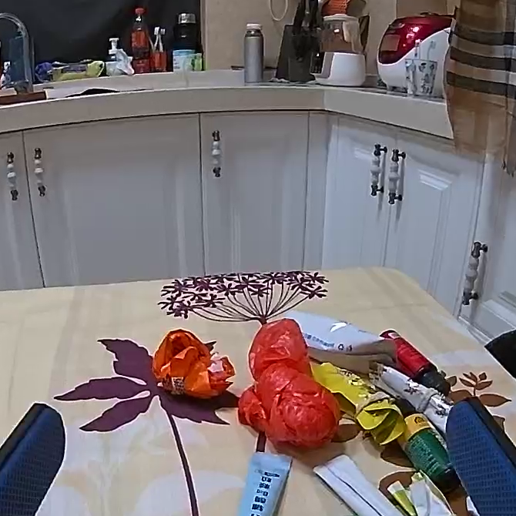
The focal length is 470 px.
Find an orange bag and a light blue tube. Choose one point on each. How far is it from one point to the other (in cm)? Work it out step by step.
Orange bag: at (184, 366), depth ≈ 31.0 cm
Light blue tube: at (269, 470), depth ≈ 25.6 cm
Gap in the image plane ≈ 7.6 cm
Depth gap = 31.0 - 25.6 = 5.4 cm
Distance = √(gap in the image plane² + depth gap²) = √(7.6² + 5.4²) = 9.3 cm
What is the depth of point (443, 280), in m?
0.877
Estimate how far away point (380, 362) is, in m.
0.330
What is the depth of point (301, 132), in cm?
122.4
